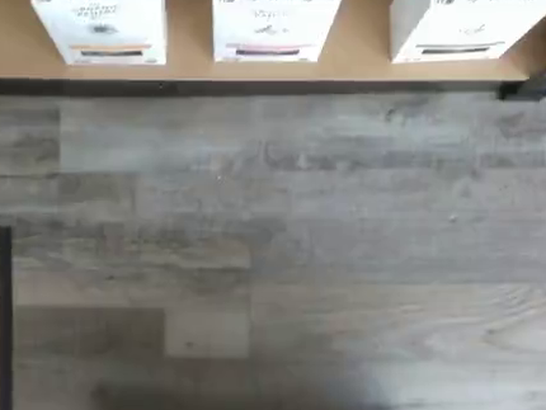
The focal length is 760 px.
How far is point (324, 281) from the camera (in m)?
0.959
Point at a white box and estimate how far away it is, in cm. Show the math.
Pixel: (98, 23)
Edges: (45, 24), (165, 24)
Size in the image = 165 - 45 = 120 px
Physical size ≈ 12.4 cm
Depth = focal length · physical size / size in the image = 760 · 12.4 / 120 = 78.5 cm
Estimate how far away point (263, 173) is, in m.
0.969
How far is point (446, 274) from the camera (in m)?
0.949
